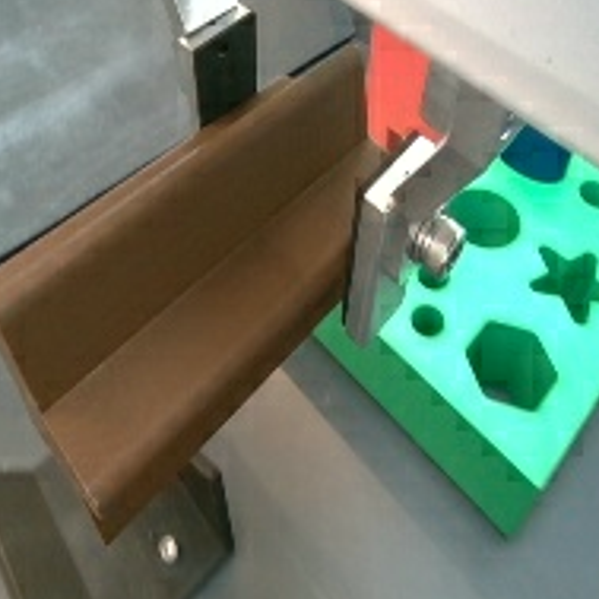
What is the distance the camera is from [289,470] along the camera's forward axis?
319 millimetres

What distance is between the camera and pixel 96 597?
269mm

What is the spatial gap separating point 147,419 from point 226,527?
6.79 inches

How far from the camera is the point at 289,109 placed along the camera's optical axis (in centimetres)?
15.3

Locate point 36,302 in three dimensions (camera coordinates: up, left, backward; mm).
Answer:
(-1, 59, -108)

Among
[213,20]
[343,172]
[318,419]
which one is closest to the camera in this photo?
[213,20]

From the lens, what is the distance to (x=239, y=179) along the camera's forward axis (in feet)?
0.472

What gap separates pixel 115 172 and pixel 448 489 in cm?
35.8

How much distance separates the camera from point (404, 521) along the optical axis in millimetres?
303

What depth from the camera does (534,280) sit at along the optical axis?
1.121 ft

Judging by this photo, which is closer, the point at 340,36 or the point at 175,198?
the point at 175,198

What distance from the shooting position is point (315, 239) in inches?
5.85

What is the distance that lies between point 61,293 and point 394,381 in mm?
244

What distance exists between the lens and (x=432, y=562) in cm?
28.9

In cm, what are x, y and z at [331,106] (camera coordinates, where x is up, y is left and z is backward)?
(4.6, -1.0, -16.2)

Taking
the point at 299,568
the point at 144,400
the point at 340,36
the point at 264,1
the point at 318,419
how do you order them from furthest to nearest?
the point at 340,36 > the point at 264,1 > the point at 318,419 > the point at 299,568 > the point at 144,400

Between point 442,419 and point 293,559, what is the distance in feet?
0.357

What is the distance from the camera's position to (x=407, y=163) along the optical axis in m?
0.116

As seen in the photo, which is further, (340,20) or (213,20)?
(340,20)

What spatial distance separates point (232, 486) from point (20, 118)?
31.9cm

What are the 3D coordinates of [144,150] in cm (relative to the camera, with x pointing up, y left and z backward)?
(10.9, 15.2, -48.1)

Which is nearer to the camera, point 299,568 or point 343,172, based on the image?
point 343,172

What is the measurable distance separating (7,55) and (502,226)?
437 mm
